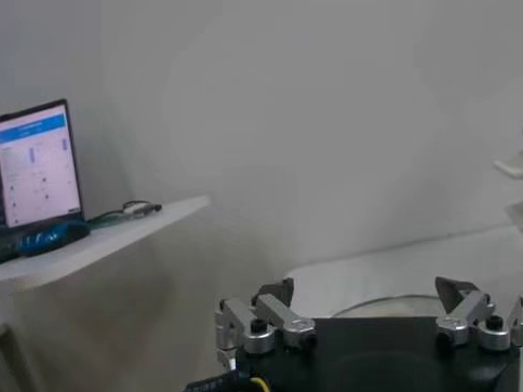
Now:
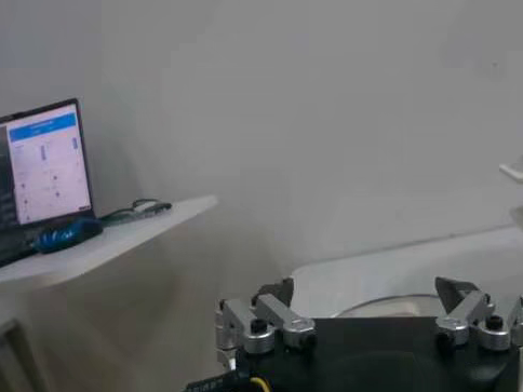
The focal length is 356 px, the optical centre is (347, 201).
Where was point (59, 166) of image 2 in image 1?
[49, 168]
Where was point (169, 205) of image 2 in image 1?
[159, 207]
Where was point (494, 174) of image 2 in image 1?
[490, 172]
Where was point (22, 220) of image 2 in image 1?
[10, 223]
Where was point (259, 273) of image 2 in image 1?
[254, 275]
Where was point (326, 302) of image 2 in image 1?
[325, 303]
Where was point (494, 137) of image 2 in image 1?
[490, 134]
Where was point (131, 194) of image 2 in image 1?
[123, 196]
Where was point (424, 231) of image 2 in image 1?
[420, 231]
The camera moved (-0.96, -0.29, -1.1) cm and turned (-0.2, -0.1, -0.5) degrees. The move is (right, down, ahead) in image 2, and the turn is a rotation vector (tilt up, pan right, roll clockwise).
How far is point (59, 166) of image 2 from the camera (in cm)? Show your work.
Same point in image 1: (49, 168)
Lens distortion: small
With the camera's turn undone = (49, 168) rotated by (0.2, 0.1, 0.5) degrees = (50, 164)
Shift in x = 50 − 59 = -9 px, too small to triangulate
Depth ≈ 70.4 cm
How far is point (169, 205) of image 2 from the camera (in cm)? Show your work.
Same point in image 1: (159, 207)
Lens distortion: small
With the camera's turn undone = (159, 207) rotated by (0.2, 0.1, 0.5) degrees = (160, 204)
Shift in x = 160 − 169 = -9 px, too small to triangulate
Depth ≈ 63.4 cm
